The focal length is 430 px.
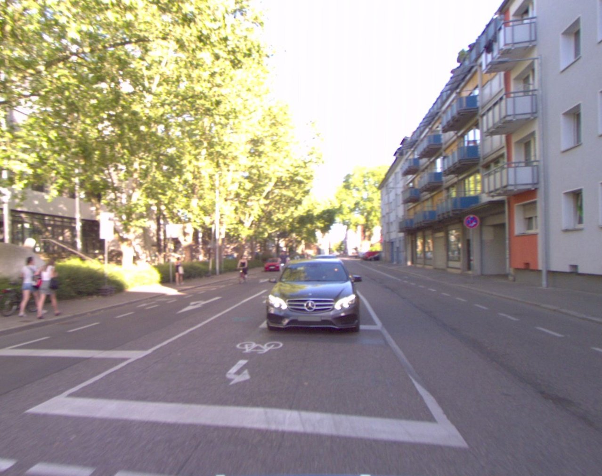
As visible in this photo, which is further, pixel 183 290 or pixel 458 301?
pixel 183 290

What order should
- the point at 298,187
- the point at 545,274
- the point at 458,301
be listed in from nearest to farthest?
1. the point at 458,301
2. the point at 545,274
3. the point at 298,187

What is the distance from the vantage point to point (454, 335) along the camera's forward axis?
9.45 m

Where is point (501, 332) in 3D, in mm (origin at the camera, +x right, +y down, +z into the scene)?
(4056, 2016, 9894)

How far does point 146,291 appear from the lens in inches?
770

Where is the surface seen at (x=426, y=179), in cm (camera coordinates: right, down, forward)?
(908, -437, 3552)

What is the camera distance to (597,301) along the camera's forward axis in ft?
47.2

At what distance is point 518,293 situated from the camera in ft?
57.4

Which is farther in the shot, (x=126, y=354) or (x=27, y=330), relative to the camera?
(x=27, y=330)

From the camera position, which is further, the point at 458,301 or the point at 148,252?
the point at 148,252

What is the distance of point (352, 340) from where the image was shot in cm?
867

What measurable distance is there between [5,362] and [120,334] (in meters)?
2.85

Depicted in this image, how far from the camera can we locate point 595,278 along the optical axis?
15.6m

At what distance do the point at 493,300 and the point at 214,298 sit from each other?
10111 mm

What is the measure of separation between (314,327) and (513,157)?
53.9ft

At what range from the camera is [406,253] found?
50.2 metres

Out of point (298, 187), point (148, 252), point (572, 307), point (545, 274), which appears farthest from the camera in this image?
point (298, 187)

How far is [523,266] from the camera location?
66.8 feet

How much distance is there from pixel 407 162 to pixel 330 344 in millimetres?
37608

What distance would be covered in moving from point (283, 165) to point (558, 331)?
29.0 meters

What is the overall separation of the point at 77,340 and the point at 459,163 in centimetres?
2323

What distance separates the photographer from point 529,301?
1488cm

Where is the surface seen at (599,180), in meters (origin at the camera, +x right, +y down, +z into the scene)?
(8.67, -1.66, 14.94)
